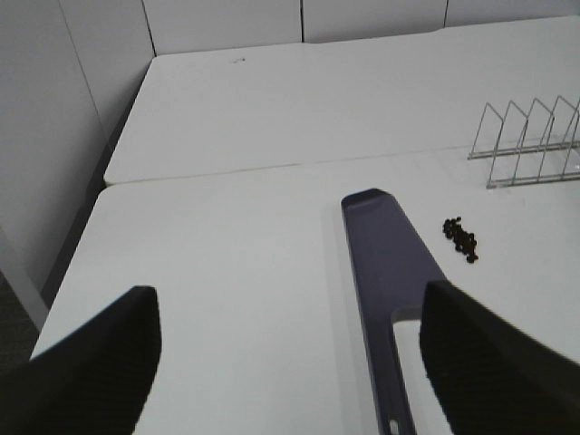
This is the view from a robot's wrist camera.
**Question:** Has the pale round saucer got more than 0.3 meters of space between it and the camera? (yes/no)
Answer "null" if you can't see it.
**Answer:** null

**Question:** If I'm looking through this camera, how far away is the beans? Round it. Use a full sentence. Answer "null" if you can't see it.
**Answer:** The image puts the beans at a depth of 0.54 meters.

